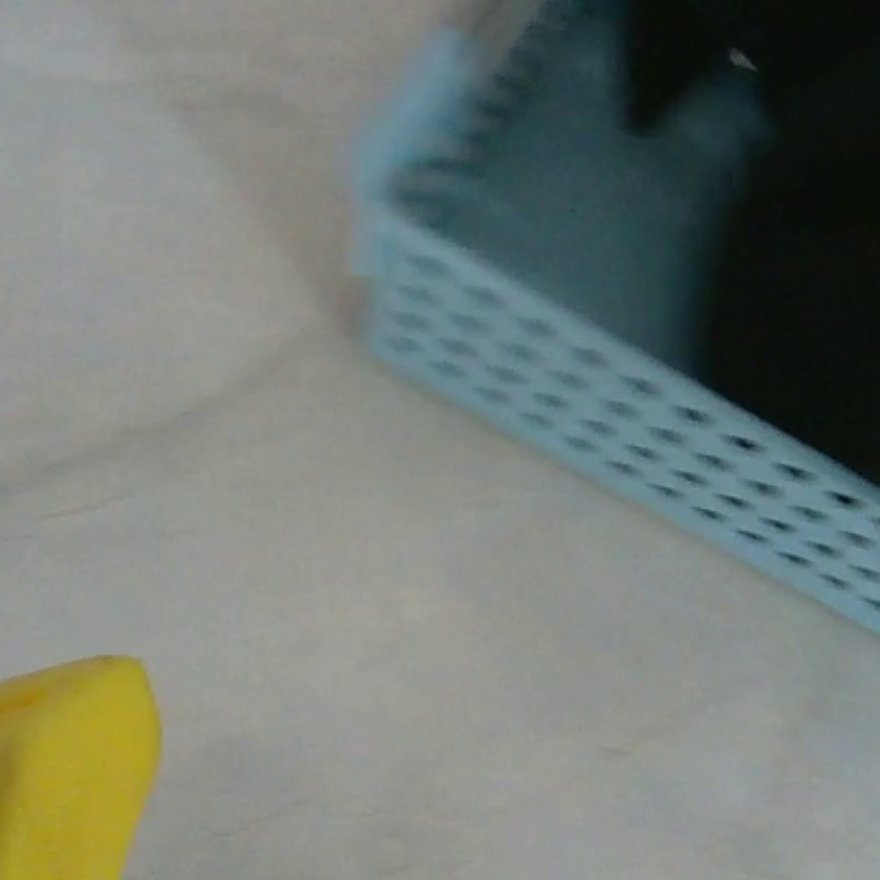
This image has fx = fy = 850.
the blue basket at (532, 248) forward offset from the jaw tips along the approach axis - 0.213 m
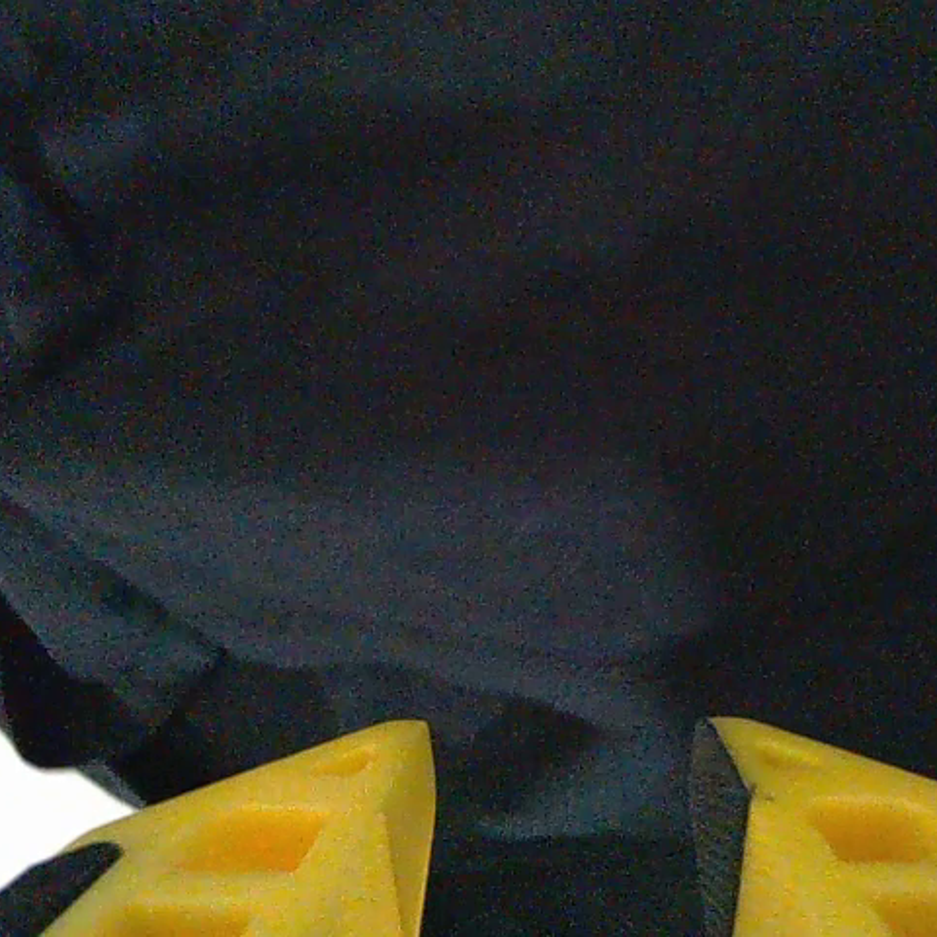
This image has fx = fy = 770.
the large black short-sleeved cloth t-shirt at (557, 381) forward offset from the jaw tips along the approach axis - 0.061 m
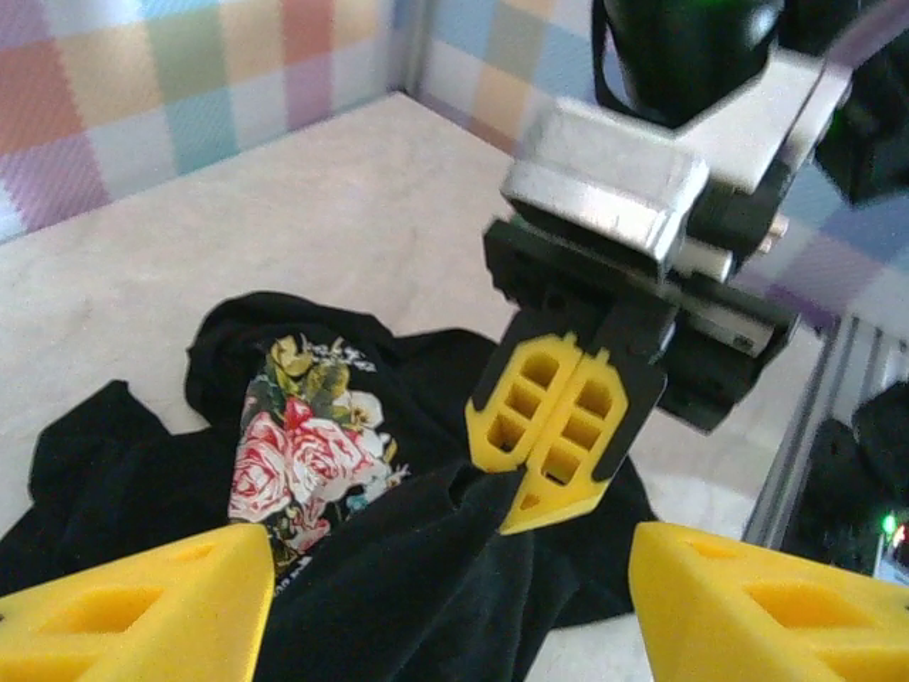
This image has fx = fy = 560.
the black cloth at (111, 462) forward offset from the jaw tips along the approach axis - 0.235 m
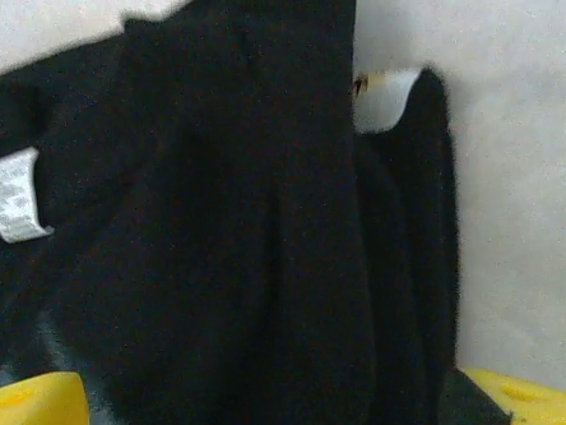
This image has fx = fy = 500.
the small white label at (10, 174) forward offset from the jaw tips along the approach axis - 0.077 m
